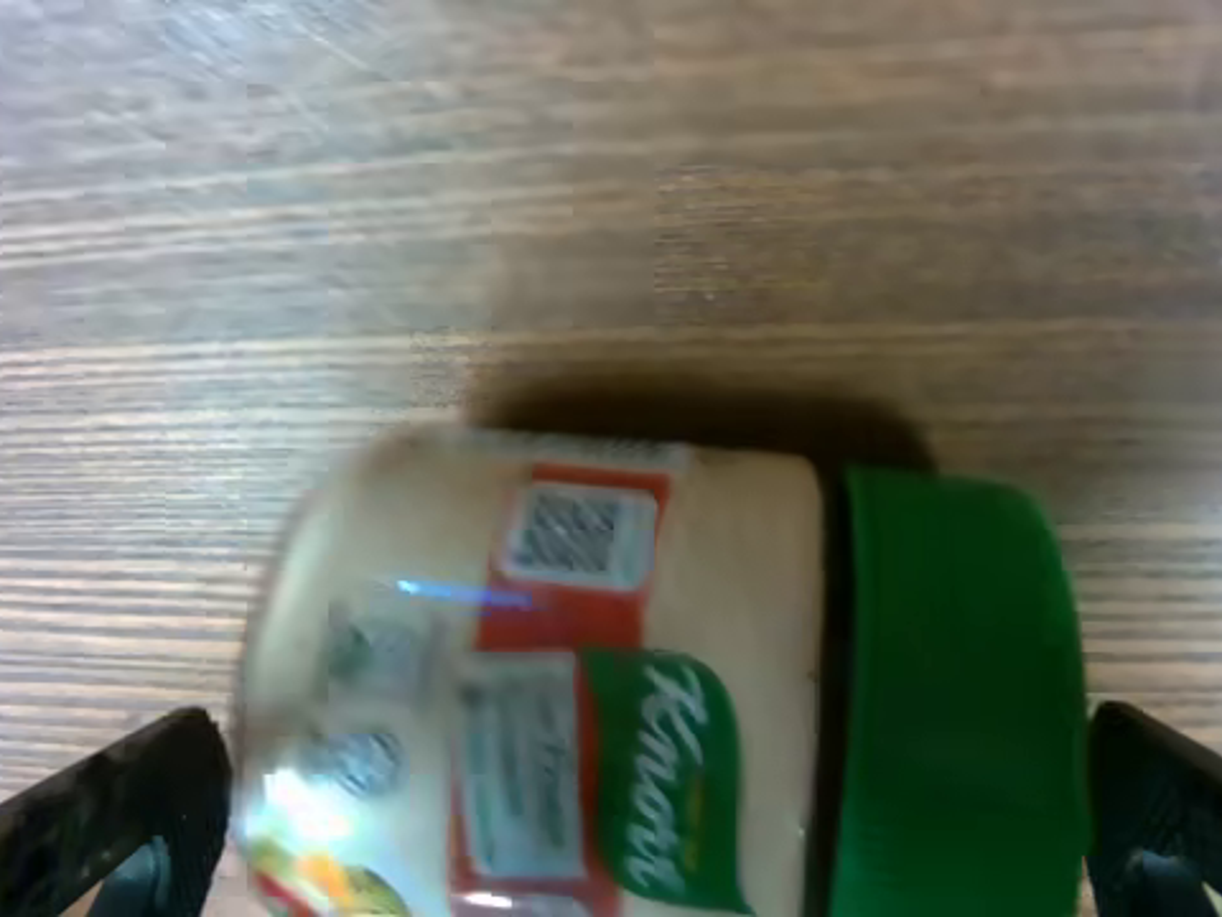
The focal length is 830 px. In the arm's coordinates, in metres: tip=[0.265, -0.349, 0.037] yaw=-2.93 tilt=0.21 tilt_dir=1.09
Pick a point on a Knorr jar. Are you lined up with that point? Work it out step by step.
Knorr jar: pixel (655, 676)
Spot straight below the gripper: (691, 505)
Offset right in the picture ≈ 0.001 m
Offset up in the picture ≈ 0.020 m (measured parallel to the ground, though from here the point appears below the landing spot)
Picture right, in the arm's axes = (cos(yaw), sin(yaw)) = (cos(-2.93), sin(-2.93)) = (-0.978, -0.210)
Picture up, in the arm's axes = (-sin(yaw), cos(yaw)) = (0.210, -0.978)
Move = offset right × picture right + offset up × picture up = 0.001 × (-0.978, -0.210) + 0.020 × (0.210, -0.978) = (0.003, -0.020) m
Goal = tip + move = (0.265, -0.349) + (0.003, -0.020) = (0.268, -0.369) m
Length of the move = √(0.003² + (-0.020)²) = 0.02022 m
Lined up (within 0.02 m)? 0.02022 ≥ 0.02, so no
